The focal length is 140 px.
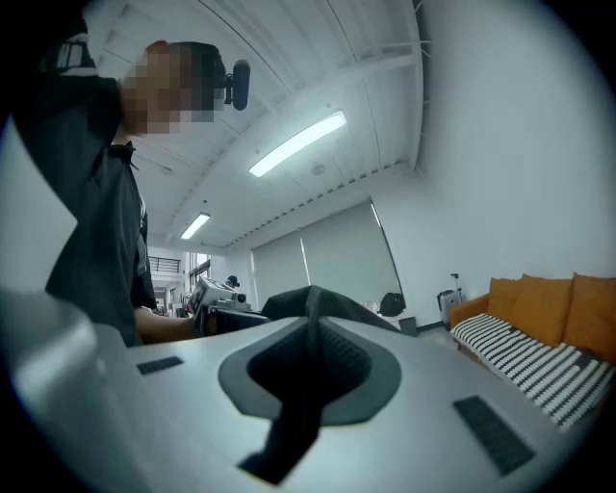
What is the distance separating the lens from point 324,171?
2.247 metres

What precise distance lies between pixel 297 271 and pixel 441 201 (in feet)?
9.997

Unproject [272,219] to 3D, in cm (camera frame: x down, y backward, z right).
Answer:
(-57.8, -339.9, -90.9)

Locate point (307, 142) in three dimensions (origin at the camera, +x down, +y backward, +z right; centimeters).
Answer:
(-100.9, -128.1, -3.2)

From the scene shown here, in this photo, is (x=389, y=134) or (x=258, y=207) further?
(x=258, y=207)

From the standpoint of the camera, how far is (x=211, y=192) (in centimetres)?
201.8

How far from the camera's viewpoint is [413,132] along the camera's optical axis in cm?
143.8

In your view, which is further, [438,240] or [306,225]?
[306,225]

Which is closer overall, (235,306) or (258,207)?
(235,306)

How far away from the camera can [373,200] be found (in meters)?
2.466

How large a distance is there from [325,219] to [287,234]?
104.2 cm

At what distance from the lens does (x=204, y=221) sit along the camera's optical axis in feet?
7.223

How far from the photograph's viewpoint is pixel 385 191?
7.817 feet

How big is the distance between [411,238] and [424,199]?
72.1 cm

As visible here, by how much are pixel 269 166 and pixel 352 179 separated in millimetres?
1667

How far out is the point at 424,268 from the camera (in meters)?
1.895

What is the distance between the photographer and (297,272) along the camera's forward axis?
318.1 cm
